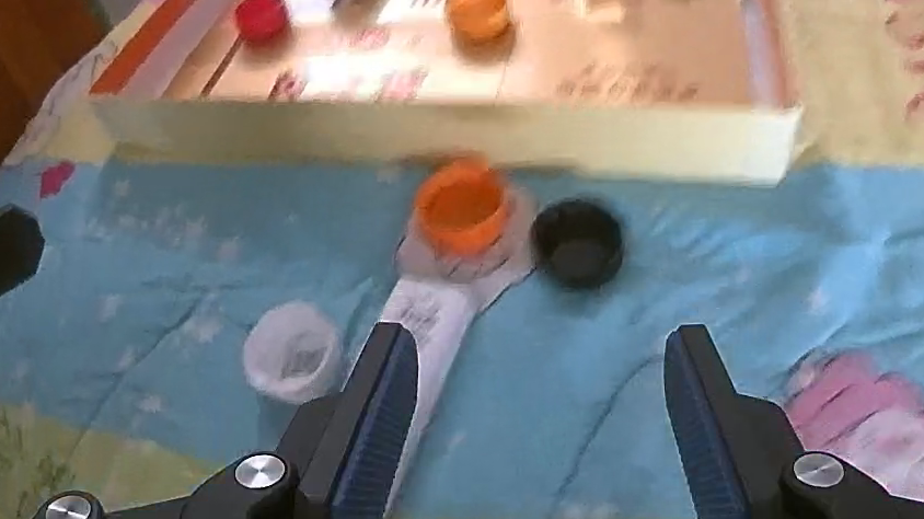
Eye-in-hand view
Q1. Measuring how far the orange cap at pixel [461, 207] is from the white round lid, with the tape's end hooked on the white round lid, which way does the tape run across the photo: right or left?
A) right B) left
A1. A

Q2. To separate the black cap at pixel [578, 243] from the white flat packet at pixel [434, 325] by inserting the gripper between them, on which side of the white flat packet at pixel [434, 325] does it enter in the image, left or right?
A) left B) right
A2. B

Q3. If x were measured leftward from the right edge, which of the white round lid and the image centre would have the higher x, the object or the centre?
A) the centre B) the object
A3. B

Q4. Suppose the image is mirrored top-to-bottom; is the white round lid then positioned lower in it than the orange cap at pixel [461, 207]?
A) yes B) no
A4. B

Q5. After applying np.flipud to the image, which would appear higher, the white round lid or the black cap at pixel [578, 243]?
A) the black cap B) the white round lid
A5. B

Q6. Seen from the camera, which direction should I sweep my arm to get from the black cap at pixel [578, 243] over to the white flat packet at pixel [434, 325]: left or right?
A) right B) left
A6. B

